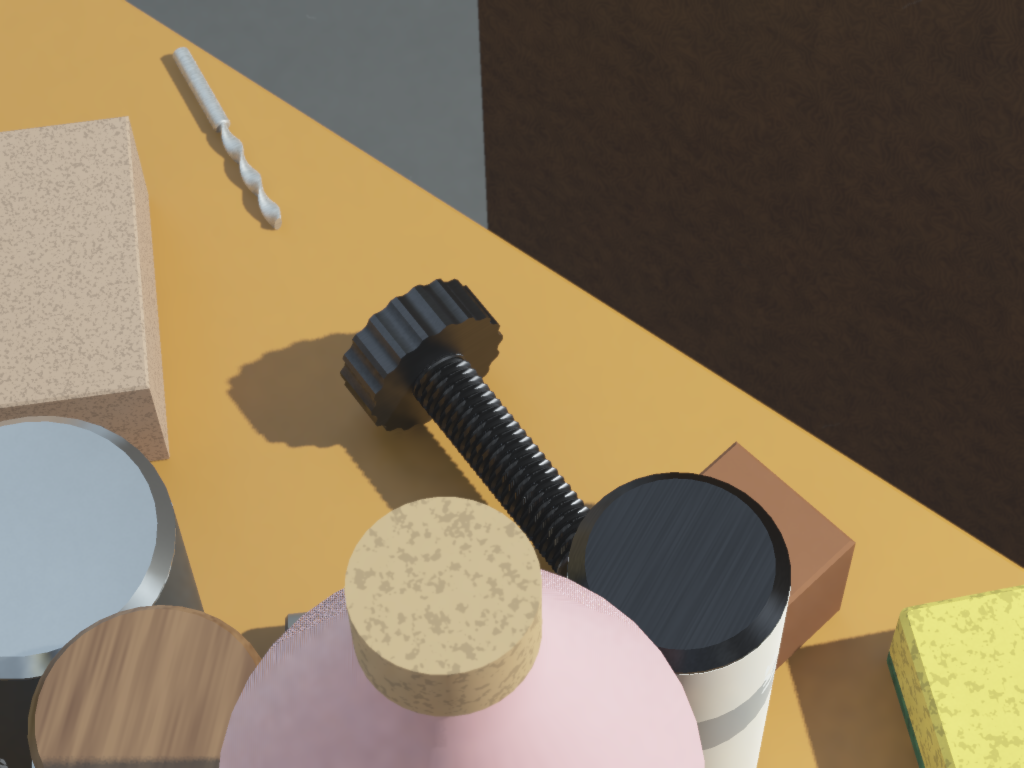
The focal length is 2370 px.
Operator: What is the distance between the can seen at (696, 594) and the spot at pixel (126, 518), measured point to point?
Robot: 14.6 centimetres
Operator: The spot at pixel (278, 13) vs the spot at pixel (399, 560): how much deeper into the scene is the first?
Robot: 159.7 centimetres
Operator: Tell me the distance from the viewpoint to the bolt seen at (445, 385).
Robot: 70.4 centimetres
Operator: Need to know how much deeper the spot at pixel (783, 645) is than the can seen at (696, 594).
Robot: 12.1 centimetres
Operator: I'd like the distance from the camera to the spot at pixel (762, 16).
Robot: 120.0 centimetres
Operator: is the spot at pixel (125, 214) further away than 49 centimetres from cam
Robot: yes
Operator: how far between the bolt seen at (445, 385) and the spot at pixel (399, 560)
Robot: 34.3 centimetres
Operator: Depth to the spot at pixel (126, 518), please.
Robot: 59.4 centimetres
